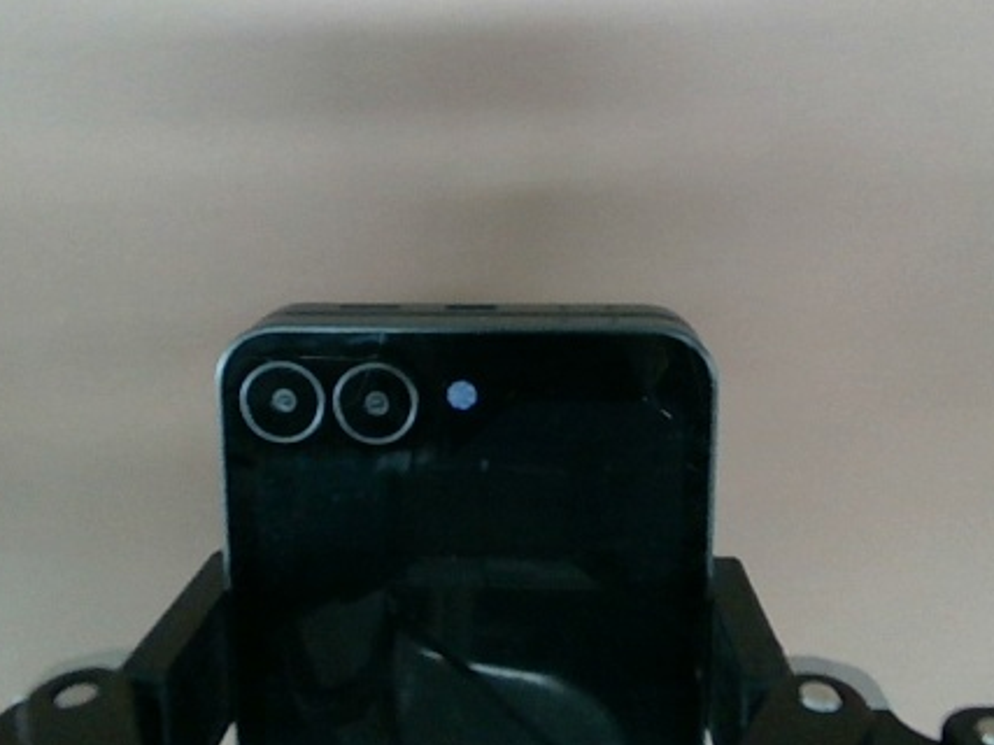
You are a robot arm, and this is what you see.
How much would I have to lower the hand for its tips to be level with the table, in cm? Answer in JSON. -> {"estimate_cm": 15.6}
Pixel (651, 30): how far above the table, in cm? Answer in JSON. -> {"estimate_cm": 0.0}
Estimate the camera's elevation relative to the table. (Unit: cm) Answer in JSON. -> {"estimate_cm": 29.0}
